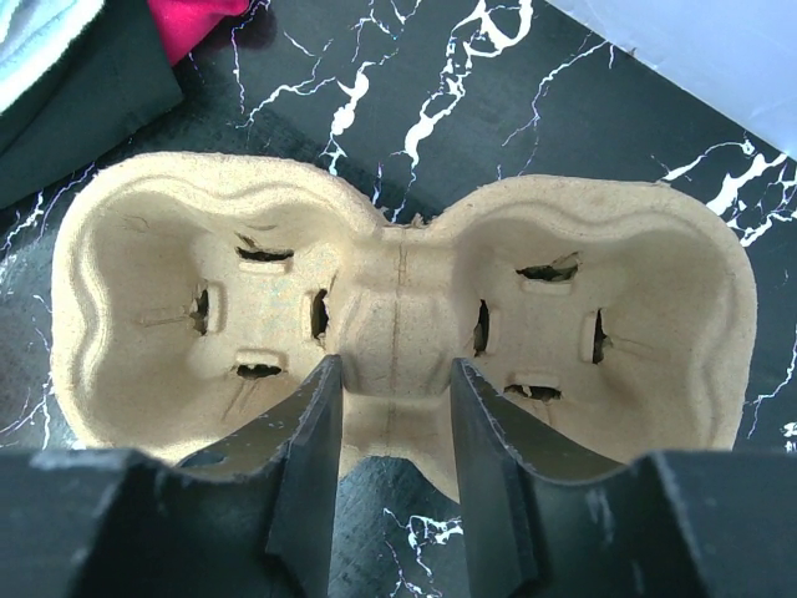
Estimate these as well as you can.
Query: how far left or right do the fingers have to go to be in line with the pink cloth located at (183,21)
Answer in inches.
Result: left by 3.5 inches
Query: Would the gripper still be short of the pink cloth located at (183,21) after advancing 3 inches in the direction it points? (yes/no)
Result: yes
